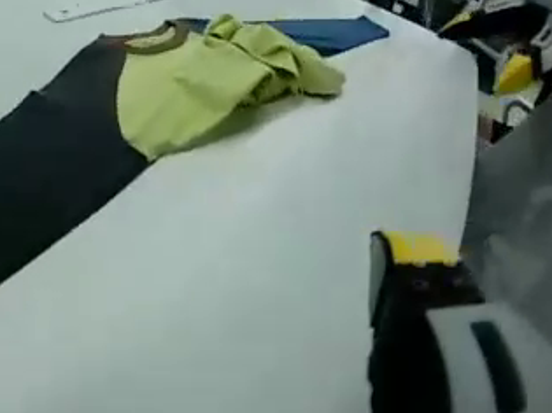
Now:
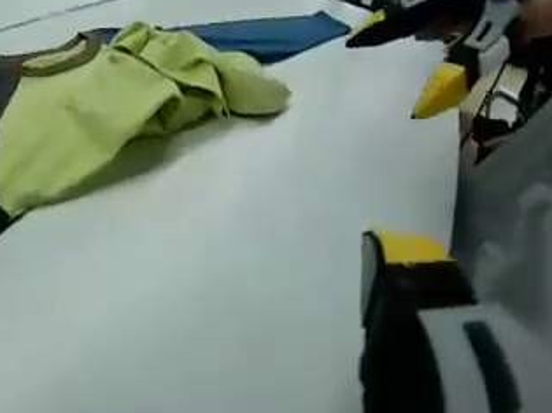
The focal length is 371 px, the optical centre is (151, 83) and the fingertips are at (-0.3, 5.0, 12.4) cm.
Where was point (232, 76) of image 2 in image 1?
[306, 62]
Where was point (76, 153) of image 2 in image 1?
[193, 113]
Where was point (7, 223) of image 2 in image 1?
[144, 166]
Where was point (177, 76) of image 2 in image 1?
[264, 59]
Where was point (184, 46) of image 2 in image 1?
[266, 36]
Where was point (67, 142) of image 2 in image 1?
[183, 106]
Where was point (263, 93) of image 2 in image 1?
[328, 78]
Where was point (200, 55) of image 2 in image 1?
[280, 43]
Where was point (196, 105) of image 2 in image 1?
[278, 83]
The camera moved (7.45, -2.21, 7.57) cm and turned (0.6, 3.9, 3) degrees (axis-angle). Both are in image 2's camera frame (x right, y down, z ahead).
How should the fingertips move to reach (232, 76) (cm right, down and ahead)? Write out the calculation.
Same point in image 1: (306, 62)
Lens distortion: too large to triangulate
Depth ≈ 34.2 cm
Right of the camera = (x − centre x) × depth ÷ focal length = (232 − 151) × 34.2 ÷ 371 = 7.5 cm
Down from the camera = (y − centre y) × depth ÷ focal length = (76 − 83) × 34.2 ÷ 371 = -0.6 cm
Offset = (right, down, depth) − fingertips = (7.5, -0.6, 34.2) − (-0.3, 5.0, 12.4) = (7.8, -5.6, 21.8) cm
Between the fingers? no
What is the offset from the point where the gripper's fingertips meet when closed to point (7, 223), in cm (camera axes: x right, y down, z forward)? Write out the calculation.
Same point in image 1: (144, 166)
Lens distortion: too large to triangulate
Depth ≈ 22.4 cm
Right of the camera ≈ -9.7 cm
Down from the camera ≈ 9.4 cm
Offset = (right, down, depth) − fingertips = (-9.7, 9.4, 22.4) − (-0.3, 5.0, 12.4) = (-9.4, 4.4, 10.0) cm
Between the fingers? no
